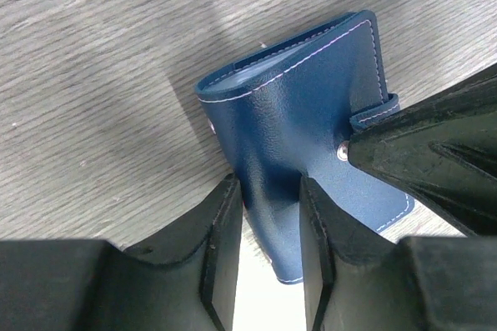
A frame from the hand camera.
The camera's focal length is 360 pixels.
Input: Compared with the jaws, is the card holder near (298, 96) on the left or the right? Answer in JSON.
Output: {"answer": "right"}
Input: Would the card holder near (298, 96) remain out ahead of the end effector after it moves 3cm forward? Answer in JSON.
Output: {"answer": false}
